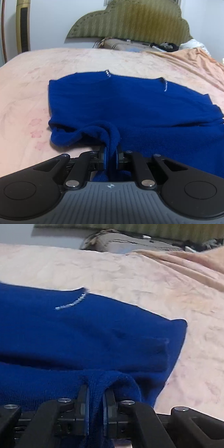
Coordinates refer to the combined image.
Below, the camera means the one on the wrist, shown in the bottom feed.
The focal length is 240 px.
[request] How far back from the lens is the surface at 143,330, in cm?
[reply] Approximately 30.8 cm.
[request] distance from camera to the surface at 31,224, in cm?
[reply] Its depth is about 137.6 cm.
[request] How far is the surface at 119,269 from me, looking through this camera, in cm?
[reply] Estimated at 58.8 cm.
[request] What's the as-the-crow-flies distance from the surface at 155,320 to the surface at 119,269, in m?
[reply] They're about 0.285 m apart.
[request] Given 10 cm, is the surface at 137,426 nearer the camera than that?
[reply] Yes
